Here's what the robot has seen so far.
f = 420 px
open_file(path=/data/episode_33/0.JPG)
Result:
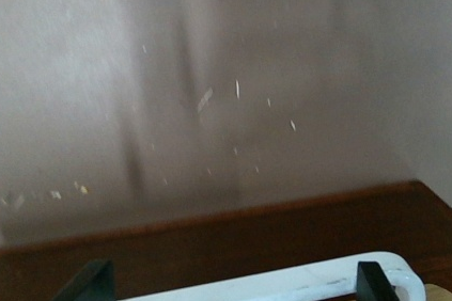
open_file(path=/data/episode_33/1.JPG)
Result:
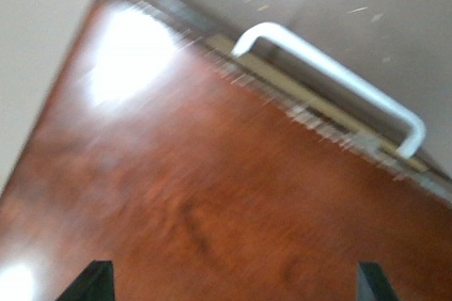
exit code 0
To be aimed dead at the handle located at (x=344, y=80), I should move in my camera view up.
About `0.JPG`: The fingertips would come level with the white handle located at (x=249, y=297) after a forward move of 0.007 m.
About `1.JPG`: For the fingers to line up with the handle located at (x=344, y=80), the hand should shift 0.073 m to the right.
